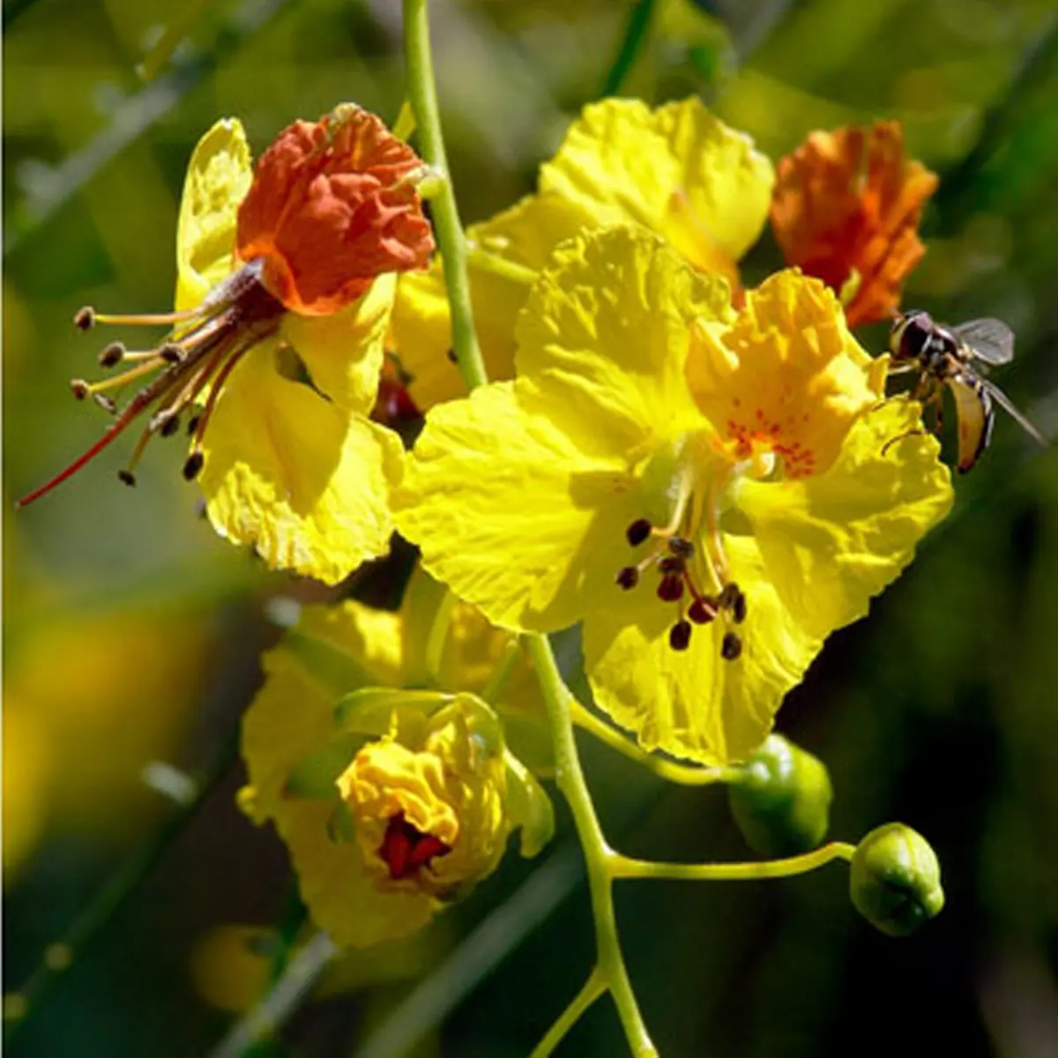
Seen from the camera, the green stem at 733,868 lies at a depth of 15 cm.
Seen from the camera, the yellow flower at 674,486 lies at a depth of 15 cm.
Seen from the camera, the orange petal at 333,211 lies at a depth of 15 cm.
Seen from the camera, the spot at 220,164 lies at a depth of 16 cm.
